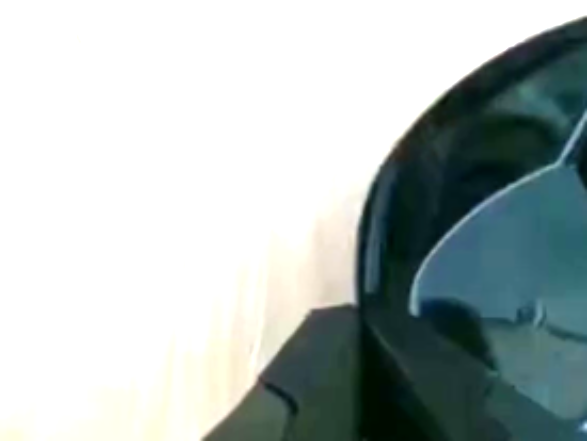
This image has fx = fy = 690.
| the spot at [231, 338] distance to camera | 13.1cm. |
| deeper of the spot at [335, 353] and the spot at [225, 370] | The spot at [225, 370]. |
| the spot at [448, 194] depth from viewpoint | 11.7cm. |
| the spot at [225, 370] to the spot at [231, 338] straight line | 0.6cm. |
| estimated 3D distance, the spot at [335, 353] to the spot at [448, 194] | 4.5cm. |
